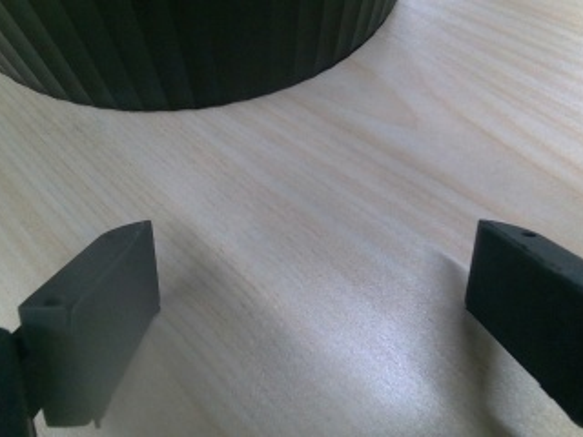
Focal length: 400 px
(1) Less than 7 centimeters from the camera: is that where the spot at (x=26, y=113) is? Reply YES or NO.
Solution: NO.
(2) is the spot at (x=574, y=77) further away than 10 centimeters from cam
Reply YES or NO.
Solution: YES.
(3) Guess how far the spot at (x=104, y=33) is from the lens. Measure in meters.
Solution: 0.143 meters.
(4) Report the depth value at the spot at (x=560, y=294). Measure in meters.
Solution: 0.074 meters.
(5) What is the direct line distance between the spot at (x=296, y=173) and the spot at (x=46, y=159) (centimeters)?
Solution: 10.4 centimeters.
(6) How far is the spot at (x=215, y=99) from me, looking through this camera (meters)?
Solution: 0.172 meters.
